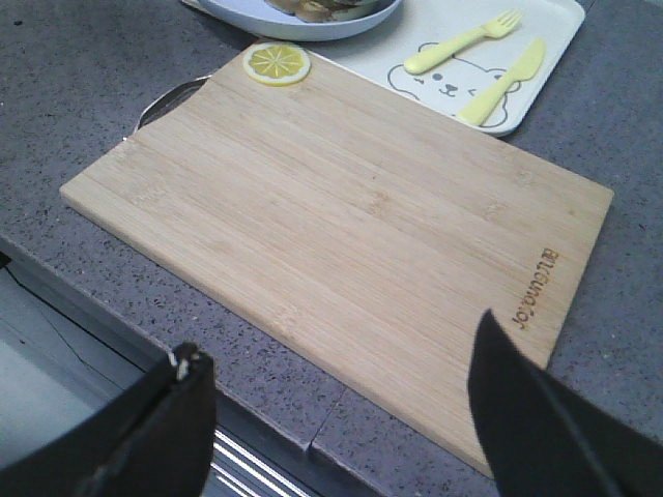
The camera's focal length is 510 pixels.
**Question:** Compute the left/right, up/down and forward/back components of the move to the plate at (242,18), in the hand frame.
**Answer:** Left 0.08 metres; up 0.09 metres; forward 0.40 metres

